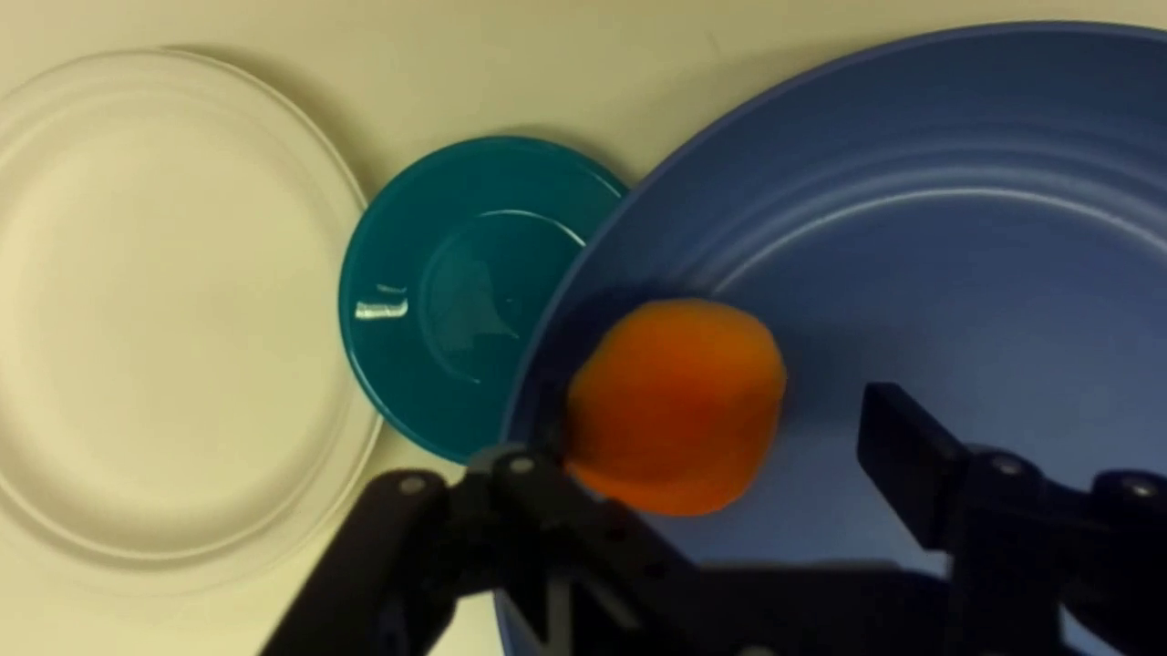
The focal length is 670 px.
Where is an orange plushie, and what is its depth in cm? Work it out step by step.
Pixel: (684, 402)
Edge pixels: (571, 380), (776, 431)
Span in the image = sqrt((776 - 571)^2 + (431 - 380)^2) = 211 px
Physical span: about 5.0 cm
Distance = focal length * physical span / span in the image = 670 * 5.0 / 211 = 15.9 cm
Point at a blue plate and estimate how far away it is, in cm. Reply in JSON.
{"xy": [985, 273], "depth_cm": 18.8}
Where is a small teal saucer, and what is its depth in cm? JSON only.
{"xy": [457, 301], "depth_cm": 20.4}
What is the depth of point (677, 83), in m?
0.204
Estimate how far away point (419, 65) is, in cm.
21.6
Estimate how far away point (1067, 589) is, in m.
0.115
